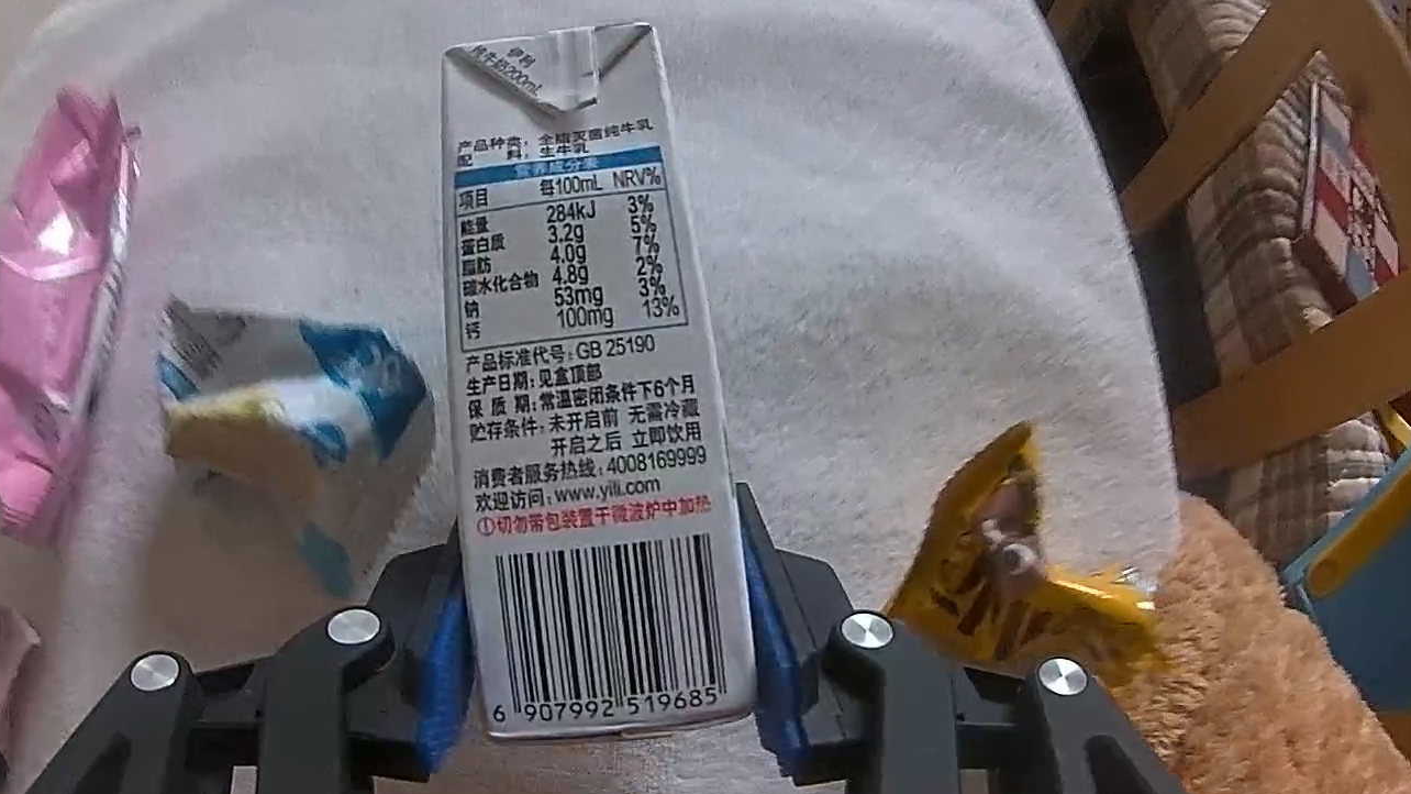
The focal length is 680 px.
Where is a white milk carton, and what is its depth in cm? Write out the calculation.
Location: (590, 447)
Opposite edges: (452, 400), (717, 367)
Apparent size = √((717 - 452)² + (400 - 367)²) = 267 px
Physical size ≈ 3.6 cm
Distance = focal length · physical size / apparent size = 680 · 3.6 / 267 = 9.2 cm
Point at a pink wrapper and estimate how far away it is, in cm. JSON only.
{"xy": [53, 293], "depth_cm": 15.6}
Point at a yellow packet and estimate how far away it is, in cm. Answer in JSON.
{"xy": [987, 615], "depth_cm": 11.9}
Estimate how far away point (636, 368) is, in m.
0.091
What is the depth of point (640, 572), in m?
0.084
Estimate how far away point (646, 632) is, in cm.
8.1
